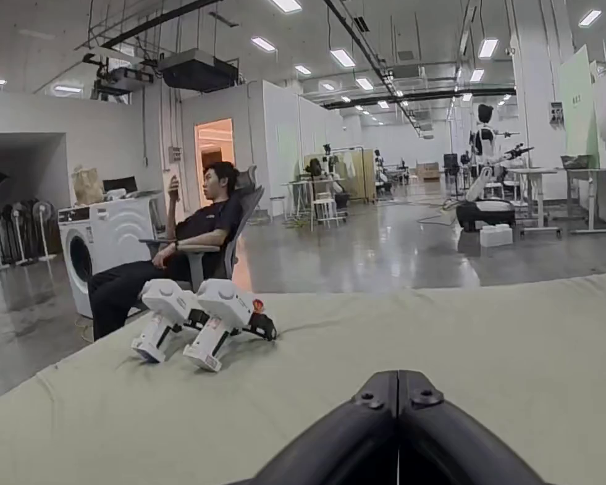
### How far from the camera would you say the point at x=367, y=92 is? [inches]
Close to 283 in.

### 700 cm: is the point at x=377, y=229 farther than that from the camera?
No

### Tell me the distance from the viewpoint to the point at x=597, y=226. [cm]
Depth: 293 cm.

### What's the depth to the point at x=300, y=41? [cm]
Estimated at 699 cm.

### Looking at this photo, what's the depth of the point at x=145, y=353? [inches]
The camera is 31 in from the point at x=145, y=353.

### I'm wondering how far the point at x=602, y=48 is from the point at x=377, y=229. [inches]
About 238 in, straight-line.

